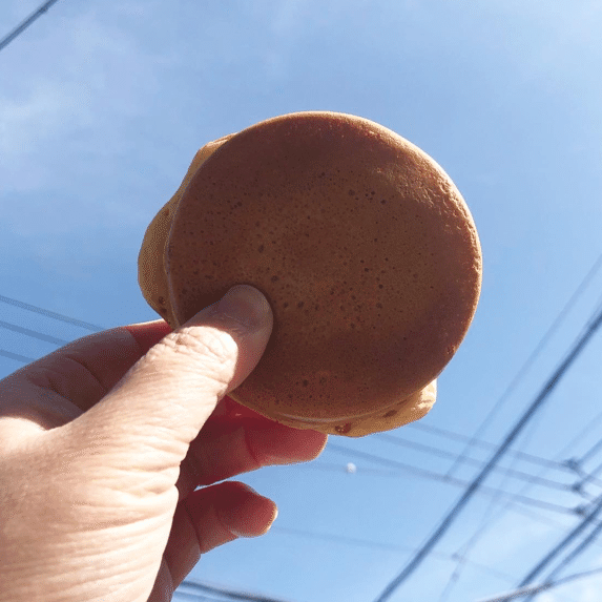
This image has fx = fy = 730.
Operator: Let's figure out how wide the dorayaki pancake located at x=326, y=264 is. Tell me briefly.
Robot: About 8.4 cm, judging by the image.
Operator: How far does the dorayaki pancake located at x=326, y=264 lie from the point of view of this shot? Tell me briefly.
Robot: Roughly 18.5 cm.
